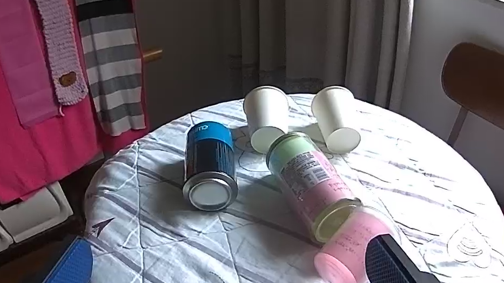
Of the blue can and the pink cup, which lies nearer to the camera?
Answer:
pink cup
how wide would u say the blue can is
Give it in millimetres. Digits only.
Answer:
59
